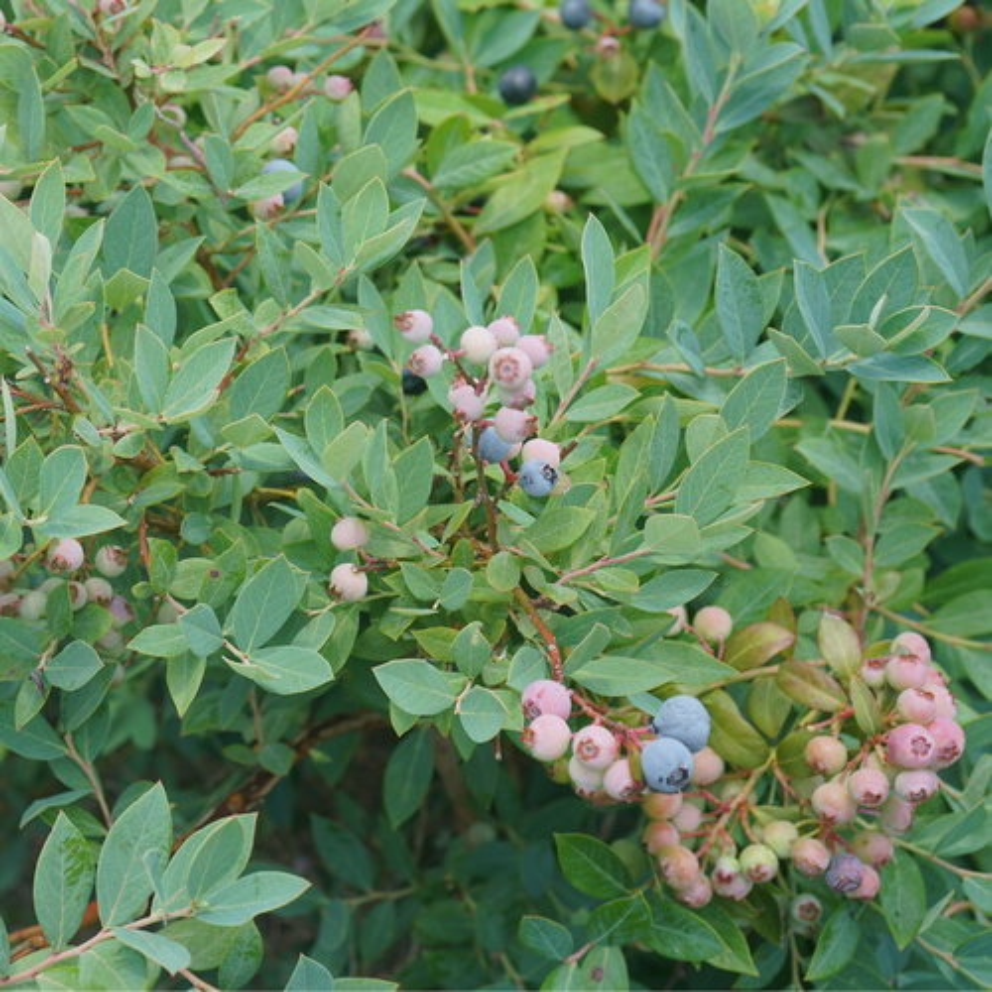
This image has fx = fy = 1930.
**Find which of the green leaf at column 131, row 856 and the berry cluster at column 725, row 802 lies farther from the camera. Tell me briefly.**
Farther: the berry cluster

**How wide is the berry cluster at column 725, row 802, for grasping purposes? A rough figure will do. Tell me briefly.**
Somewhere near 0.11 m.

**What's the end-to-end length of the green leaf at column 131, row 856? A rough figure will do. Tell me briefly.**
0.04 m, roughly.

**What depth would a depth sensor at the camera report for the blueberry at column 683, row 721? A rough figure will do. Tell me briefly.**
About 0.48 m.

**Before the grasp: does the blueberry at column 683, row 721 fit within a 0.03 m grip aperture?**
yes

